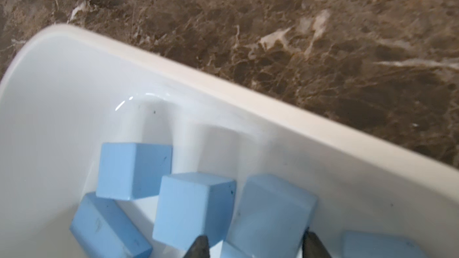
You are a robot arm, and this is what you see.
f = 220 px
If a tool sits on the left side of the blue cube seen at column 118, row 249 in the camera's view and pushes it sideways, will the blue cube seen at column 118, row 249 move away from the gripper?
No.
Cropping away the half of the image without the blue cube seen at column 118, row 249, which half would be kept, right or left?
Left.
